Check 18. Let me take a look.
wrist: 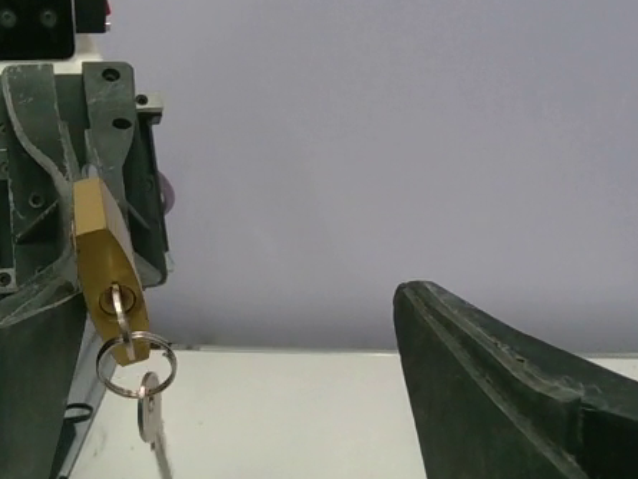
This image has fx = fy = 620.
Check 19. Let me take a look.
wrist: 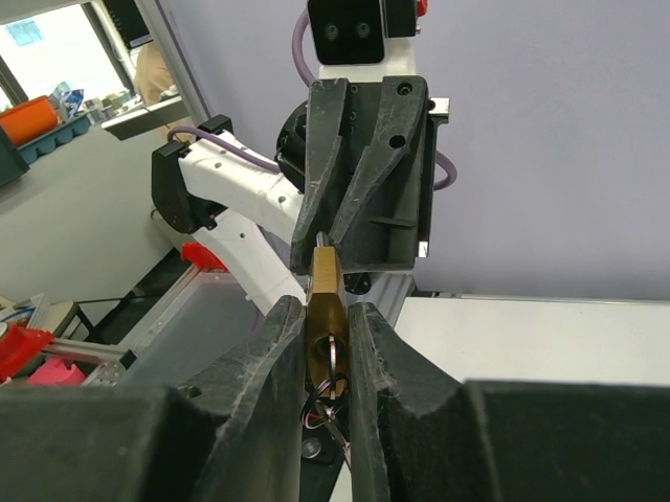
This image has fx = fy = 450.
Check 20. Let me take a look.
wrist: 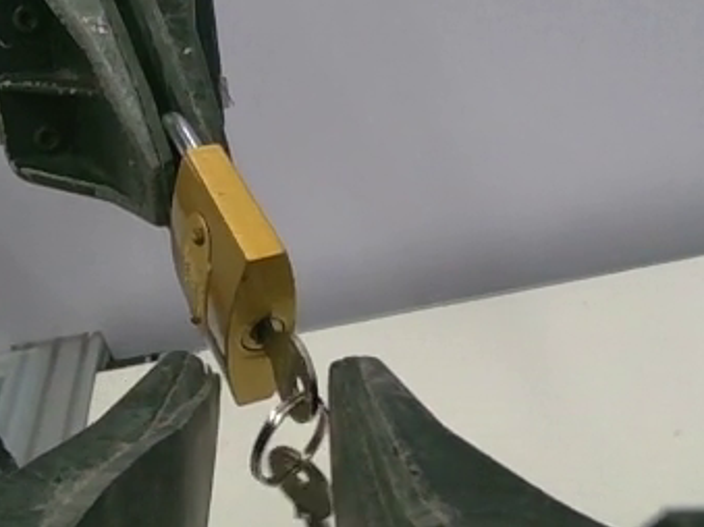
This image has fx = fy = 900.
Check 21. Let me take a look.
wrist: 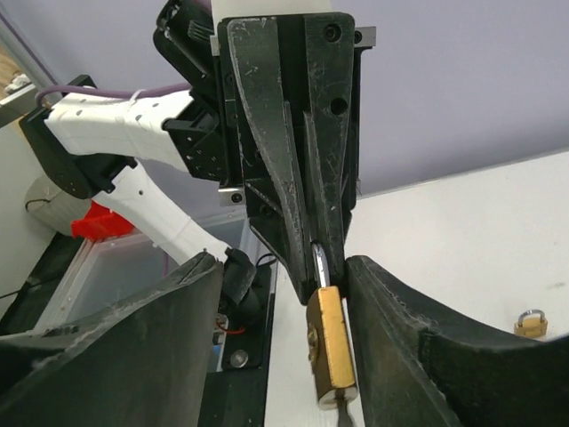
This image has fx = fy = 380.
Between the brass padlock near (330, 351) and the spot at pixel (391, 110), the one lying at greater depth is the spot at pixel (391, 110).
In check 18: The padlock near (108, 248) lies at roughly 128 mm from the camera.
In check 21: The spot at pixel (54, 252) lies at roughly 2494 mm from the camera.
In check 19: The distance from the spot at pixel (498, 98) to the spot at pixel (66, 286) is 2282 mm.
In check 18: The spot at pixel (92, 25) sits 288 mm from the camera.
